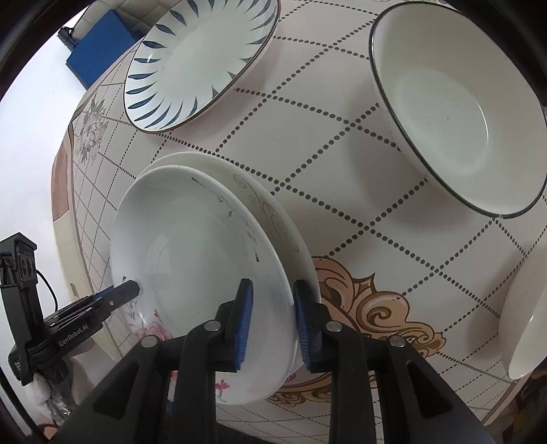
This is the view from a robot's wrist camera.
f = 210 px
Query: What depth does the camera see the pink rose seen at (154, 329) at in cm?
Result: 17.7 cm
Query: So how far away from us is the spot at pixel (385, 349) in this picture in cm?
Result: 6.2 cm
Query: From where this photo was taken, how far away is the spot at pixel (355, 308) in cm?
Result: 13.6 cm
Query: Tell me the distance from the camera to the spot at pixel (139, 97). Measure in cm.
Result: 15.2 cm
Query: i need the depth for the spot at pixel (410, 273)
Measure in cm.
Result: 11.7 cm
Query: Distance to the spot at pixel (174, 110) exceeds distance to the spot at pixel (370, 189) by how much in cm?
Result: 3.2 cm
